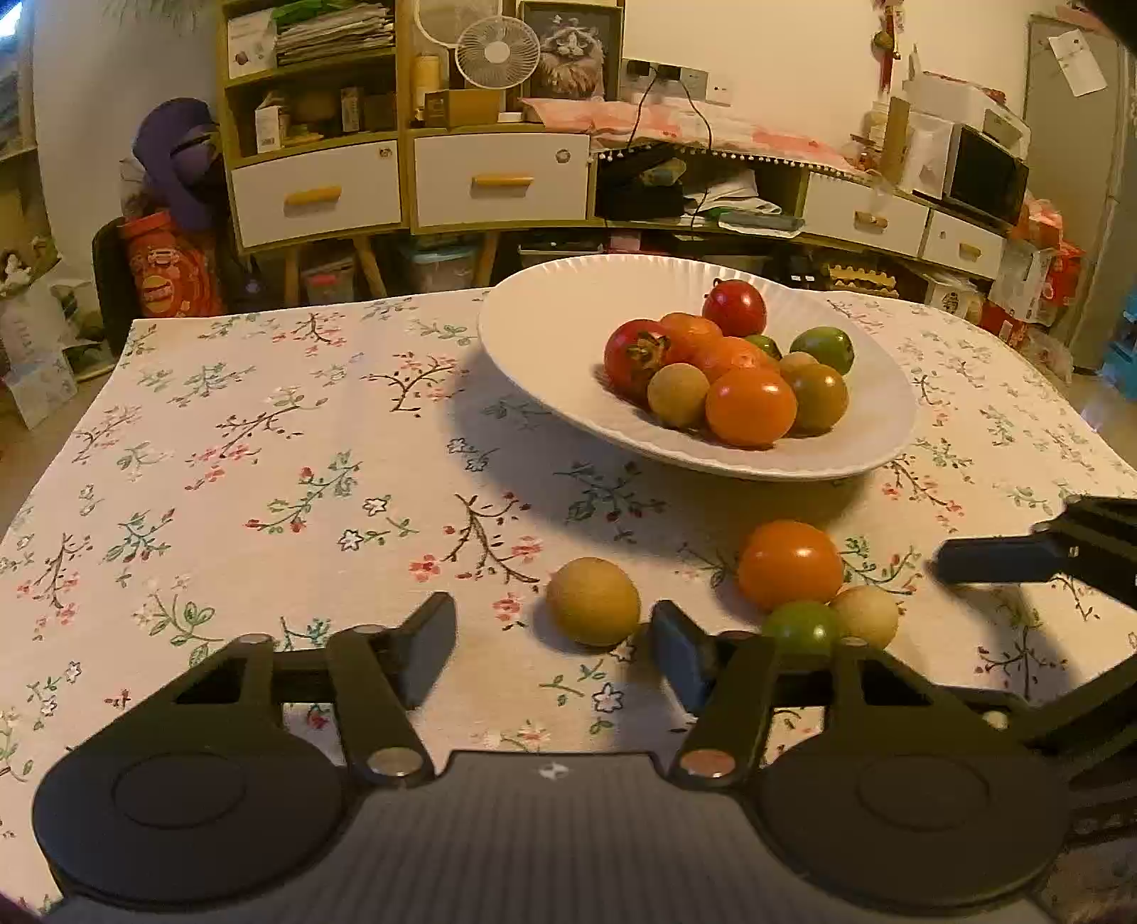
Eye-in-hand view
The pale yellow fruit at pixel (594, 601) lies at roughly 14.9 cm from the camera.
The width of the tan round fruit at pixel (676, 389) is 2.3 cm.
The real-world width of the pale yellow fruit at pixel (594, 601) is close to 2.5 cm.
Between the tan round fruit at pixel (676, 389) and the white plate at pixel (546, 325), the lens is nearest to the tan round fruit.
